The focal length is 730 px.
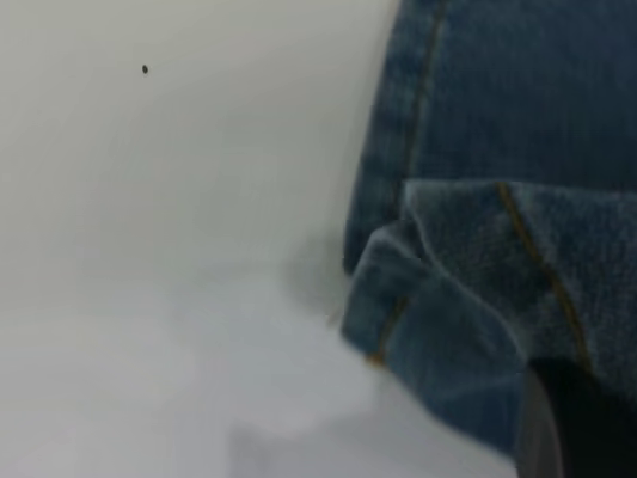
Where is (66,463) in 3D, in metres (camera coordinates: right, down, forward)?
(-0.089, 0.079, 0.259)

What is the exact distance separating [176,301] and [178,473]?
0.192ft

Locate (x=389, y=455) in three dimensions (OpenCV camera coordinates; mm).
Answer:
(22, 68, 231)

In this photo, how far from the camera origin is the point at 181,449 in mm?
249

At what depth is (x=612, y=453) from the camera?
97mm

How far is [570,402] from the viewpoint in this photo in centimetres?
11.0

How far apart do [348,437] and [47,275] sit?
5.08 inches

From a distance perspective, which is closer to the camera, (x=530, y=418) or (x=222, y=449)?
(x=530, y=418)

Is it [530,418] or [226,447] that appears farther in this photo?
[226,447]

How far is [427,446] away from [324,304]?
0.183 ft

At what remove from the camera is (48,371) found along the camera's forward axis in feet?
0.881

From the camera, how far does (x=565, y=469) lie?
0.093 metres

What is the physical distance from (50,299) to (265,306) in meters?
0.085

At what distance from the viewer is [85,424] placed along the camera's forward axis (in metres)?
0.260

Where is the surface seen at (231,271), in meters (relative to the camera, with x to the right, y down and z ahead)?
(-0.031, 0.012, 0.256)

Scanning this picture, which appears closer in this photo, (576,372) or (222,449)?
(576,372)

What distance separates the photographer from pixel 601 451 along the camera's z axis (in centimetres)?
9.7

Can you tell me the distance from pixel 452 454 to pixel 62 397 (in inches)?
5.48

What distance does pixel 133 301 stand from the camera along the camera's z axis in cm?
26.5

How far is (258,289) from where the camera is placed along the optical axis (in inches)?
9.94

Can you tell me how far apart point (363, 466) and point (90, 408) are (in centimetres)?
10.1
